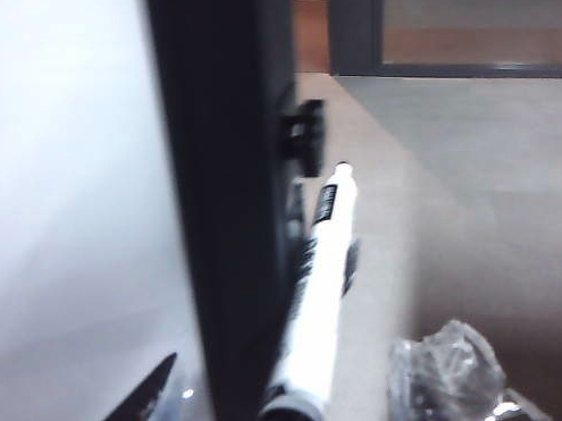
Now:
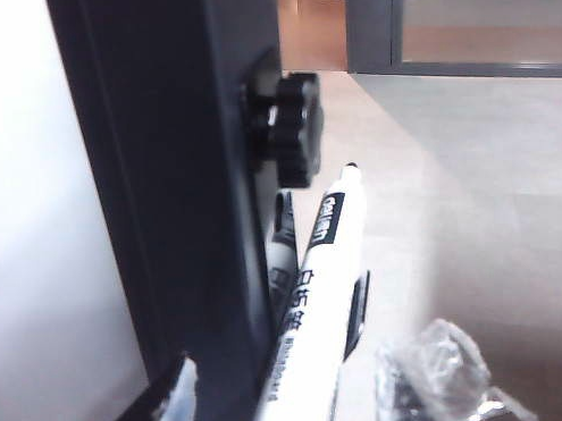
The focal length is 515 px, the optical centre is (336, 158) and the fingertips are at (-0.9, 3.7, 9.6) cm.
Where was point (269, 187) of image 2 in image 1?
[290, 177]
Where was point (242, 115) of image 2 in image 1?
[277, 130]
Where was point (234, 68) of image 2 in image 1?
[273, 101]
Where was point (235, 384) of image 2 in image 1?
[267, 311]
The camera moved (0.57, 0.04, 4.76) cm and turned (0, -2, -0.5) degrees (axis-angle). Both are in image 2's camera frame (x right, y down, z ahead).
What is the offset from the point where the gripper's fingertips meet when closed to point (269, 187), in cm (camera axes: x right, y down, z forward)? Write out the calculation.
In image 1: (290, 177)
Lens distortion: small
Corrected for the turn = (290, 177) rotated by (0, 2, 0.5) degrees = (308, 177)
Shift in x = 308 − 269 = 39 px
Pixels from centre = 308 − 336 = -28 px
Depth = (focal length × move right − pixels from centre × move ahead) / shift = (515 × 0.57 − (-28) × 4.76) / 39 = (293.55 − (-133.28)) / 39 = 426.83 / 39 = 10.9 cm
Right of the camera = (x − centre x) × depth / focal length = (269 − 336) × 10.9 / 515 = -1.4 cm
Down from the camera = (y − centre y) × depth / focal length = (187 − 158) × 10.9 / 515 = 0.6 cm
Offset = (right, down, depth) − fingertips = (-1.4, 0.6, 10.9) − (-0.9, 3.7, 9.6) = (-0.5, -3.1, 1.3) cm
Between the fingers? no
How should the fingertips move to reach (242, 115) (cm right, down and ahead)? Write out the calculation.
In image 1: (277, 130)
Lens distortion: small
Corrected for the turn = (277, 130) rotated by (0, 2, 0.5) degrees = (295, 130)
Shift in x = 295 − 242 = 53 px
Pixels from centre = 295 − 336 = -41 px
Depth = (focal length × move right − pixels from centre × move ahead) / shift = (515 × 0.57 − (-41) × 4.76) / 53 = (293.55 − (-195.16)) / 53 = 488.71 / 53 = 9.2 cm
Right of the camera = (x − centre x) × depth / focal length = (242 − 336) × 9.2 / 515 = -1.7 cm
Down from the camera = (y − centre y) × depth / focal length = (115 − 158) × 9.2 / 515 = -0.8 cm
Offset = (right, down, depth) − fingertips = (-1.7, -0.8, 9.2) − (-0.9, 3.7, 9.6) = (-0.8, -4.5, -0.4) cm
Between the fingers? no
